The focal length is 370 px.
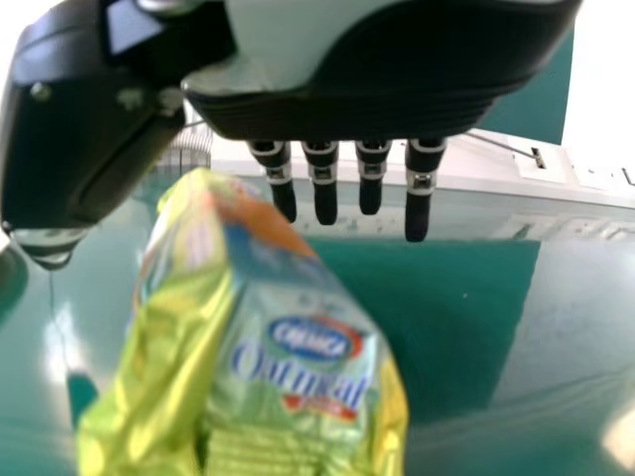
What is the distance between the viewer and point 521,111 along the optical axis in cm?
64.1

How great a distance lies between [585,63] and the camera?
646mm

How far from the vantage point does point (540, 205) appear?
0.53 meters

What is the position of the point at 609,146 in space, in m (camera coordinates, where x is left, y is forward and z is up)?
(-0.638, 0.730, 0.216)

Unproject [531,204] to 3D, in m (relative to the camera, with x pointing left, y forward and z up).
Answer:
(-0.292, 0.523, 0.050)

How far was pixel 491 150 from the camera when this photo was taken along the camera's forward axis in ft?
1.95

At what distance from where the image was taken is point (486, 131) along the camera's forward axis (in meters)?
0.62

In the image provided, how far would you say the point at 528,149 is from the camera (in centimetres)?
62.5

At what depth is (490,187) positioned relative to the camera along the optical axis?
1.865ft

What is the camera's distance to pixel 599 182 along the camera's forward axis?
0.64 m

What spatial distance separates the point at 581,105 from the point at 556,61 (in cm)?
12.7

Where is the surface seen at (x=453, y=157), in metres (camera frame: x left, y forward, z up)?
(-0.181, 0.561, 0.126)

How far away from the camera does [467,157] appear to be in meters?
0.57
